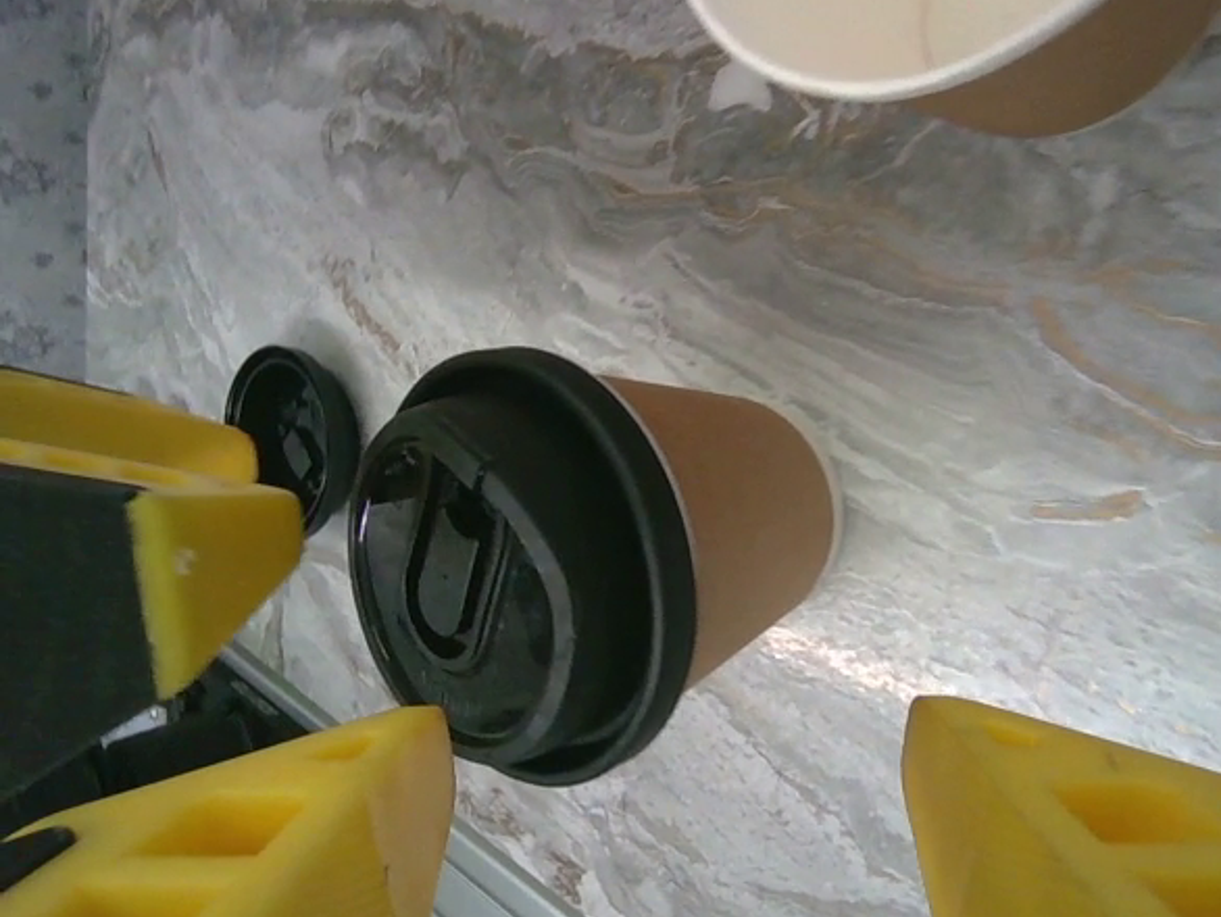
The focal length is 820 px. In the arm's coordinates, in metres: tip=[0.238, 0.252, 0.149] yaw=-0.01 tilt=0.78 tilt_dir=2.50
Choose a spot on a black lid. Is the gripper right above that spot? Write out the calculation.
Black lid: pixel (524, 561)
Where the gripper would land: (1018, 568)
Error right in the image ≈ -0.049 m
Error up in the image ≈ 0.014 m
Image right, in the arm's axes = (cos(yaw), sin(yaw)) = (cos(-0.01), sin(-0.01)) = (1.000, -0.010)
Image up, in the arm's axes = (-sin(yaw), cos(yaw)) = (0.010, 1.000)
Move = error right * image right + error up * image up = -0.049 * (1.000, -0.010) + 0.014 * (0.010, 1.000) = (-0.049, 0.014) m
Goal = tip + move = (0.238, 0.252) + (-0.049, 0.014) = (0.189, 0.266) m
Length of the move = sqrt((-0.049)^2 + 0.014^2) = 0.051 m
Lined up (within 0.02 m)? 0.051 >= 0.02, so no
